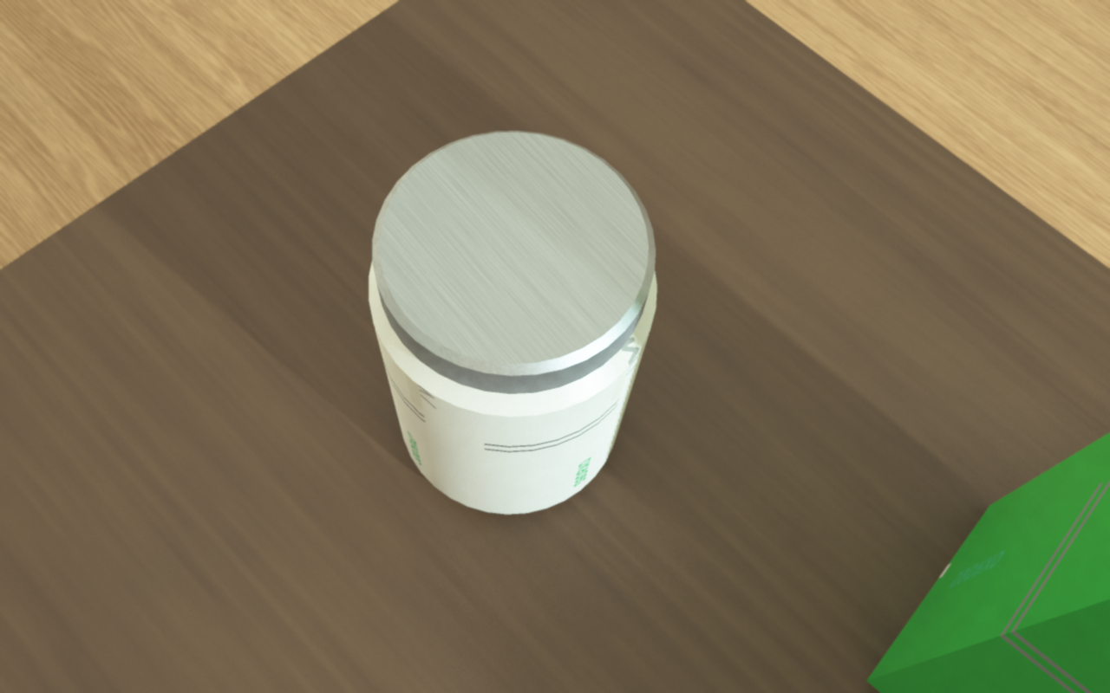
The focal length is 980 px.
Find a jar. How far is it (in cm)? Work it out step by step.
Location: (512, 314)
Opposite edges: (374, 322), (651, 322)
Apparent size = 651 − 374 = 277 px
True size ≈ 6.9 cm
Depth = focal length × true size ÷ apparent size = 980 × 6.9 ÷ 277 = 24.4 cm
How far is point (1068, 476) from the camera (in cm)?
27.0
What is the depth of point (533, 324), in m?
0.225
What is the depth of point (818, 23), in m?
1.577
